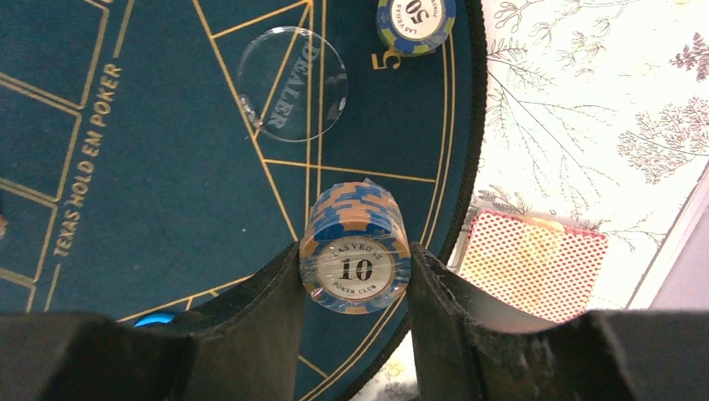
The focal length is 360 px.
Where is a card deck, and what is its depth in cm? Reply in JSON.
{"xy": [535, 263], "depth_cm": 23.6}
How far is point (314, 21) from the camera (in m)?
0.203
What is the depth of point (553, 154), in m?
0.234
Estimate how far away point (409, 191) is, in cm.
23.4
